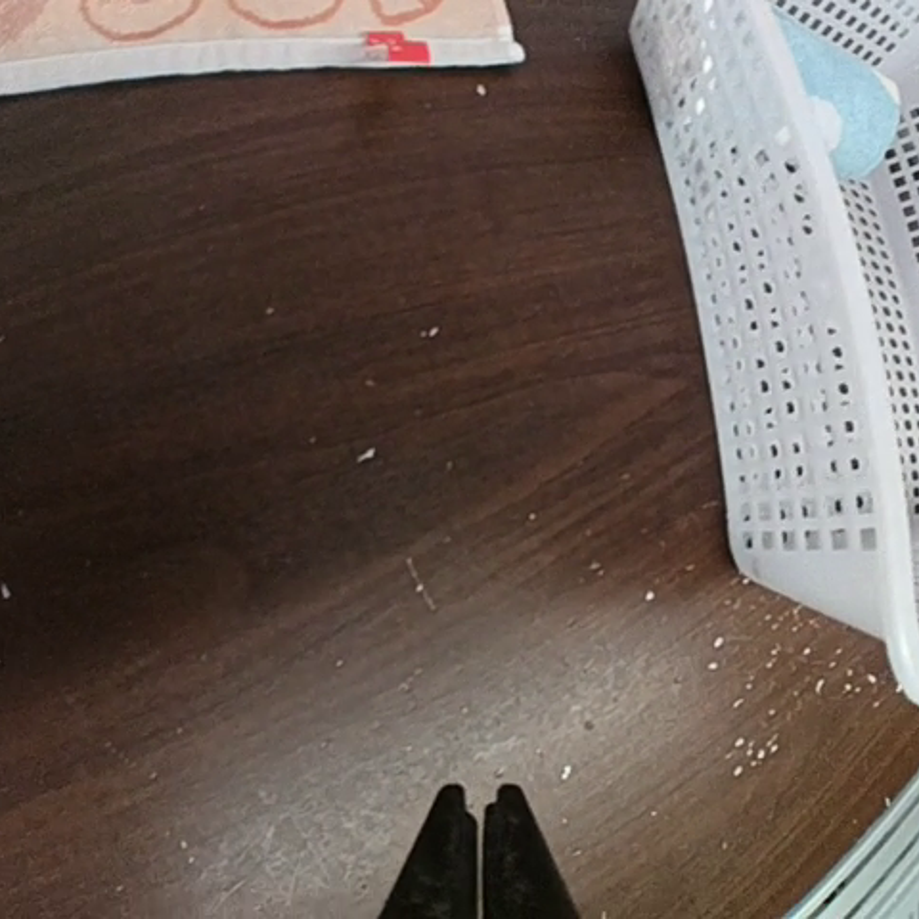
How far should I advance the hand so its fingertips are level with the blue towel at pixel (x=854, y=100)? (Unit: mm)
234
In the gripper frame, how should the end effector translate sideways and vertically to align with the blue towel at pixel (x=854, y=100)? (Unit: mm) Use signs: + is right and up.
+183, +156
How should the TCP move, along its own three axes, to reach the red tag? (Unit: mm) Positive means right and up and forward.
-37, +153, +201
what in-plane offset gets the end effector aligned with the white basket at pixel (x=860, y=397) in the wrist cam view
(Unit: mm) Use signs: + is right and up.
+109, +41
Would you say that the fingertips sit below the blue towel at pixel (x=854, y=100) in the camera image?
yes
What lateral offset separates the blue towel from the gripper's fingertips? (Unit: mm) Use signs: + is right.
+183
